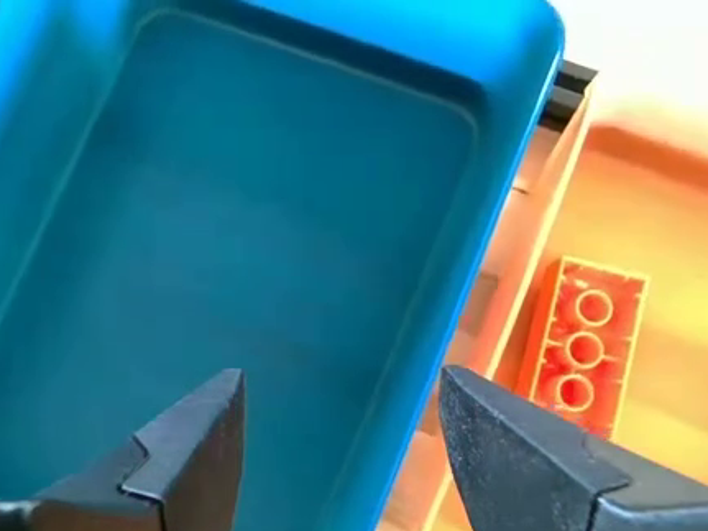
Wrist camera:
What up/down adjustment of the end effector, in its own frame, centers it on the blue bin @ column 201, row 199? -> The gripper's vertical error to the blue bin, expressed in its own frame, is 12 mm up.
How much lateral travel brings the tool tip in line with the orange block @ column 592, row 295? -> The left/right gap between the gripper fingers and the orange block measures 101 mm to the right.
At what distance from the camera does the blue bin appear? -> The estimated depth of the blue bin from the camera is 242 mm.
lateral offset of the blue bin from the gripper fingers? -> The TCP must translate sideways to align with the blue bin, by 54 mm to the left.
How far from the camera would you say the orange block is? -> The orange block has a depth from the camera of 201 mm.
